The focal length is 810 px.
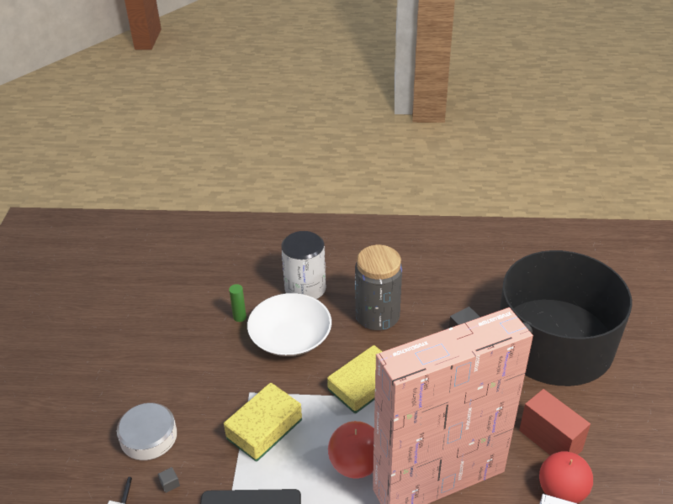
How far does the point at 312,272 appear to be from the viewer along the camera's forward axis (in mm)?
1397

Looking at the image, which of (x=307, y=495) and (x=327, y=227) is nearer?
(x=307, y=495)

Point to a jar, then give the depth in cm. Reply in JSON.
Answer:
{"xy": [378, 287], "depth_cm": 131.6}

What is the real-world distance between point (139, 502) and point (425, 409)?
452 millimetres

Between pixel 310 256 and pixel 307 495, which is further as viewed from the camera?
pixel 310 256

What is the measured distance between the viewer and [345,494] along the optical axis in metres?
1.15

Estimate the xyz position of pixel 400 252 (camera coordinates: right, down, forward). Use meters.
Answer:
(0.120, 0.001, 1.539)

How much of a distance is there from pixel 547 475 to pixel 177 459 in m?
0.53

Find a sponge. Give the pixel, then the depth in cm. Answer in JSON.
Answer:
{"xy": [263, 422], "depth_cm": 120.1}

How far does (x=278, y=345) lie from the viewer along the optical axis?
4.474 ft

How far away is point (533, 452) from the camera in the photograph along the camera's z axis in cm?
120.3

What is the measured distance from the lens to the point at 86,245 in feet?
5.15

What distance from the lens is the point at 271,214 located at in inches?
64.23

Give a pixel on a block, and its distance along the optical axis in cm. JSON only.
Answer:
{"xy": [168, 480], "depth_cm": 115.3}

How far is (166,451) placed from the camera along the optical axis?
3.971ft

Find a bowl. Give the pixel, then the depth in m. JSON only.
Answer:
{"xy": [289, 324], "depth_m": 1.399}

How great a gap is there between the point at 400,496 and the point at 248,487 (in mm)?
223

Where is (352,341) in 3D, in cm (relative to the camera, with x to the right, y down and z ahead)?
(2.6, 15.1, 137.3)

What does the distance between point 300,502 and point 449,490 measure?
8.25 inches

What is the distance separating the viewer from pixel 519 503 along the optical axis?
3.741 ft

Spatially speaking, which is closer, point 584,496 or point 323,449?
point 584,496
